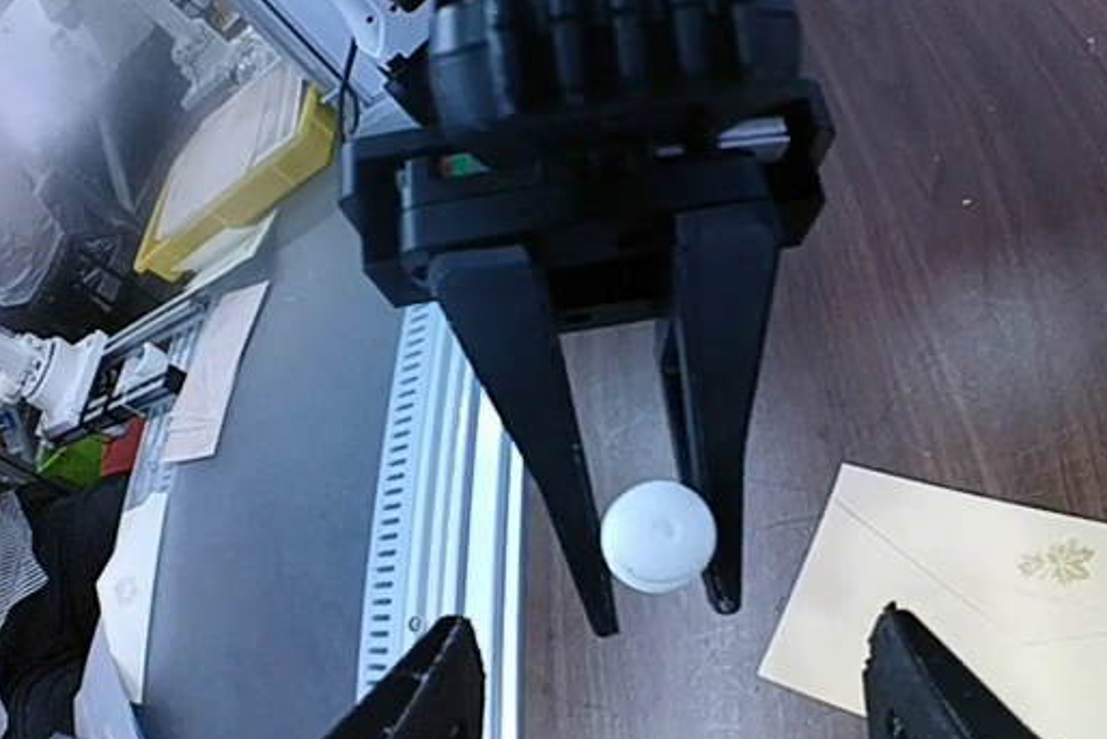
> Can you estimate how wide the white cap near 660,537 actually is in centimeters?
1.8 centimetres
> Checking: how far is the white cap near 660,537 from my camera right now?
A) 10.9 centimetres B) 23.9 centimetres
A)
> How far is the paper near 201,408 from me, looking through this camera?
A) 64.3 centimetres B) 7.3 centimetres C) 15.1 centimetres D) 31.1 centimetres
A)
